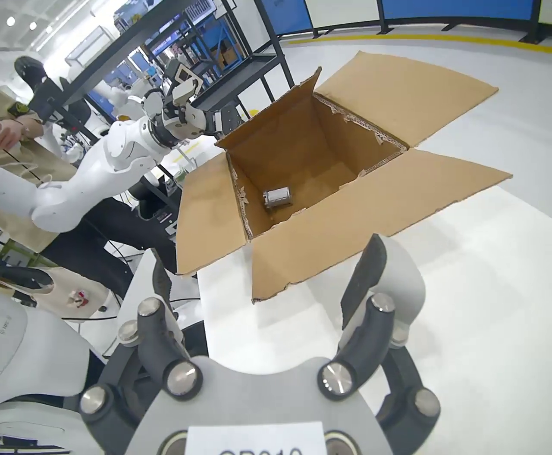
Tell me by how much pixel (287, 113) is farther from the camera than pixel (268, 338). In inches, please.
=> 4.0 inches
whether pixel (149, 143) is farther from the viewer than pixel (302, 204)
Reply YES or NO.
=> NO
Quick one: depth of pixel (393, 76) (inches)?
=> 12.0 inches
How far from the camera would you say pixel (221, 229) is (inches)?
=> 12.8 inches
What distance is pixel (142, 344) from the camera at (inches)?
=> 2.6 inches
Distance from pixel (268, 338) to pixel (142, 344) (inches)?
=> 13.1 inches
